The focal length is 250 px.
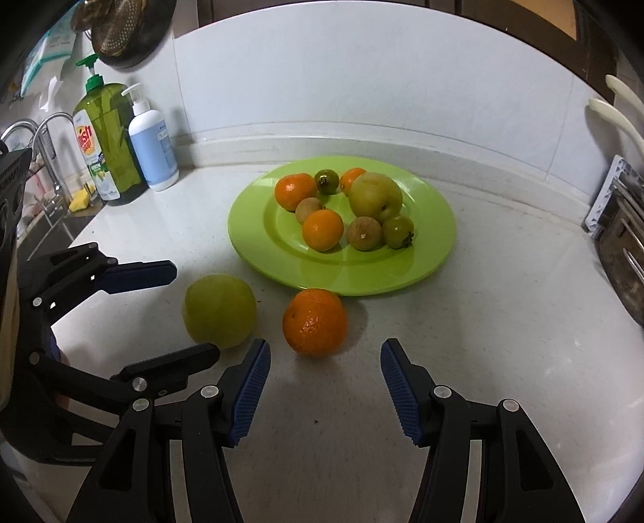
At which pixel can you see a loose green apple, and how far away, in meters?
(219, 316), 0.131 meters

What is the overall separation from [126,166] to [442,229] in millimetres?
459

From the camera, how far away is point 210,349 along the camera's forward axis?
11.4cm

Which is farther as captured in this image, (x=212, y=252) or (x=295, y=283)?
(x=212, y=252)

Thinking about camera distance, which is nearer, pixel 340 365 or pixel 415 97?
pixel 340 365

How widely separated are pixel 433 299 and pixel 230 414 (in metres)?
0.165

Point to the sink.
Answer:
(52, 225)

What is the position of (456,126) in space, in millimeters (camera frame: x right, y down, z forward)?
(177, -203, 255)

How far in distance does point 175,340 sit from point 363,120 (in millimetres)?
333

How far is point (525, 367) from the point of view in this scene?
137 millimetres

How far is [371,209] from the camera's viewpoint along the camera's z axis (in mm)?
204

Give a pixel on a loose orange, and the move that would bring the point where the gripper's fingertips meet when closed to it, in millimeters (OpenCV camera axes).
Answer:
[315, 323], offset (-6, -11, 5)

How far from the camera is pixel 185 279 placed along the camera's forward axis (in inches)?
7.94

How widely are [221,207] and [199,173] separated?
0.142 meters

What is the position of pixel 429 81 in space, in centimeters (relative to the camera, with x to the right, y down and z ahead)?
(13.0, -24.5, 21.8)

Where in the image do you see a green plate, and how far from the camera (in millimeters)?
(258, 246), 202 millimeters

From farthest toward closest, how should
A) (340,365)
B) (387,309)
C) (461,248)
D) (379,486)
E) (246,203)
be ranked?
(246,203) > (461,248) > (387,309) > (340,365) > (379,486)

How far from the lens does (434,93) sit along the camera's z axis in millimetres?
230

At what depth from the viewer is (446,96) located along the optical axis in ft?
0.747

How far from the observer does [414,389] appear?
0.076 m

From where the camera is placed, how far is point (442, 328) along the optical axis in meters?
0.165
